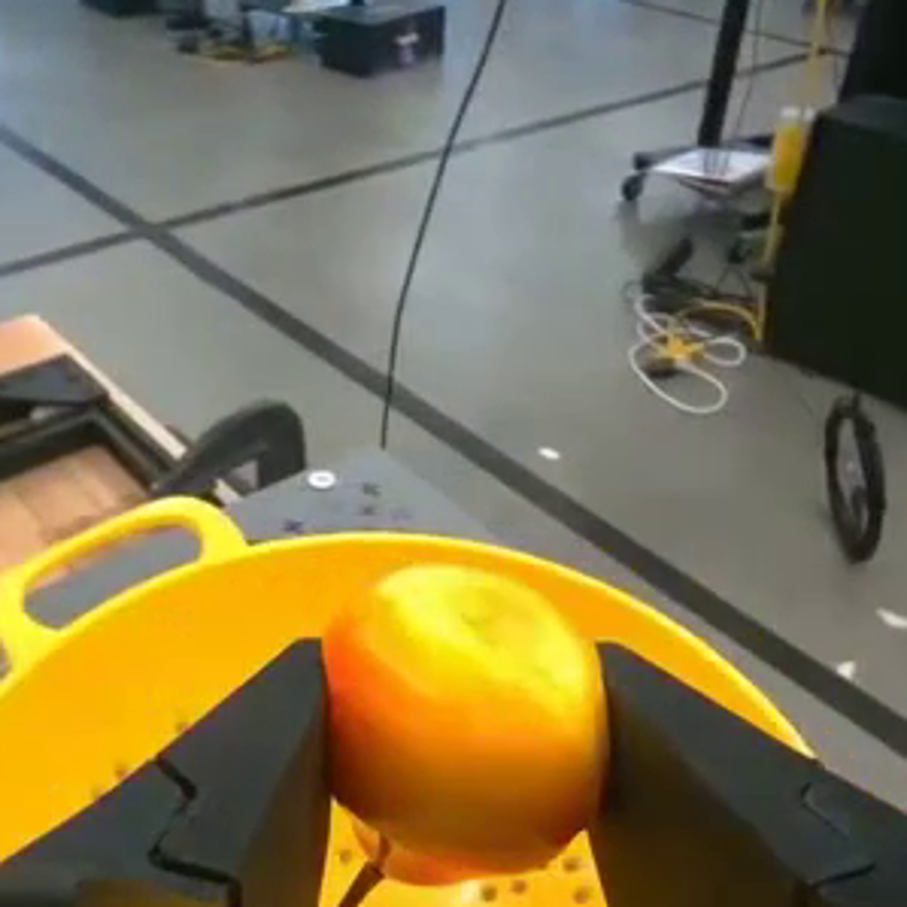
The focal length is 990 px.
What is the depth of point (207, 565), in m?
0.205
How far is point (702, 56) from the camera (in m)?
4.509
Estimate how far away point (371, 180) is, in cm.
330.3
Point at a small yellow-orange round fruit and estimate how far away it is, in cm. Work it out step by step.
Pixel: (465, 681)
Edge pixels: (459, 569), (473, 875)
Span in pixels = √((473 − 459)² + (875 − 569)²) = 306 px
Actual span ≈ 2.9 cm
Distance = focal length × actual span / span in pixels = 990 × 2.9 / 306 = 9.4 cm
